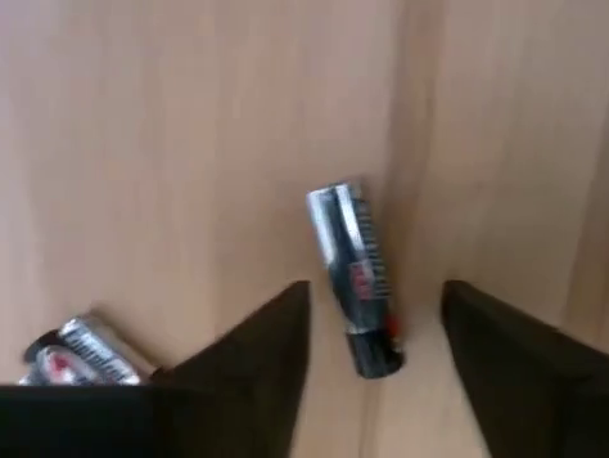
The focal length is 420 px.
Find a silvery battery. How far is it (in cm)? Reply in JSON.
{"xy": [353, 268], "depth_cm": 8.8}
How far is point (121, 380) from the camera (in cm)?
11.6
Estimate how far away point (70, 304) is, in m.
0.124
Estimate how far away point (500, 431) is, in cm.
7.7
